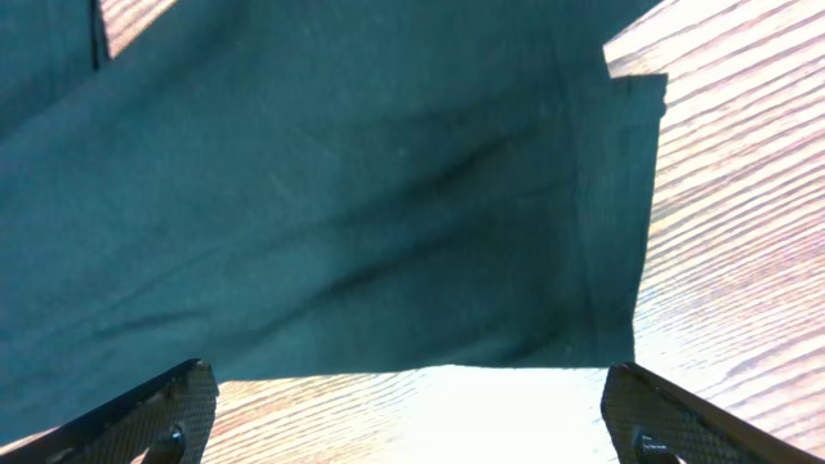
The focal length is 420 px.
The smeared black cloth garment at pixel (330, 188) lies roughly 13 centimetres from the fingertips.
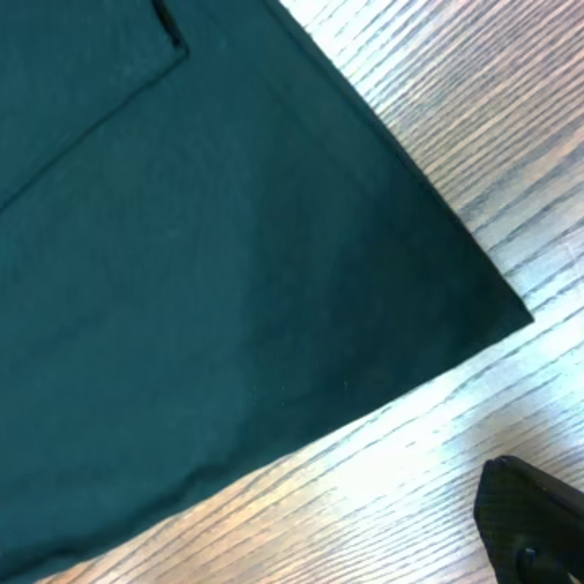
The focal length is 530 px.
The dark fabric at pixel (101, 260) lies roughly 17 centimetres from the fingertips.
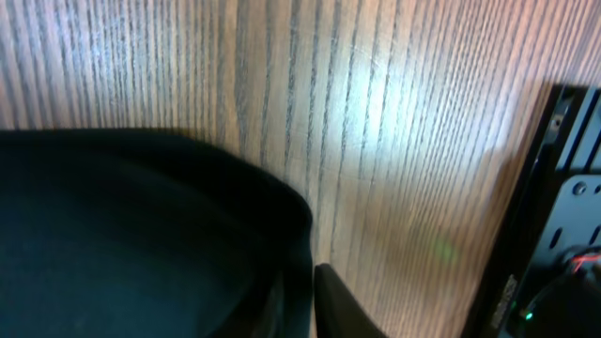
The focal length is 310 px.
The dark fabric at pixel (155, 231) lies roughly 8 centimetres from the fingertips.
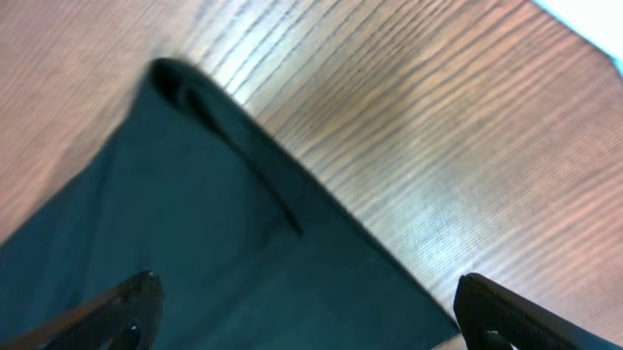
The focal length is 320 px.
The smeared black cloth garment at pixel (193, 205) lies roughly 18 centimetres from the fingertips.
